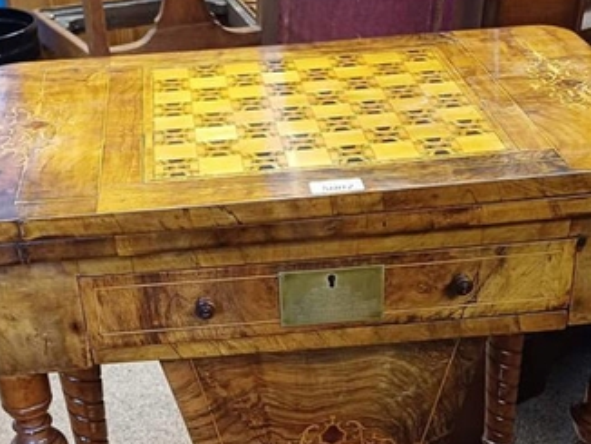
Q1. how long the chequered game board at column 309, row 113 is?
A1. 0.29m.

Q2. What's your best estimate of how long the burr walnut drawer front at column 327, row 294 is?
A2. 0.40m.

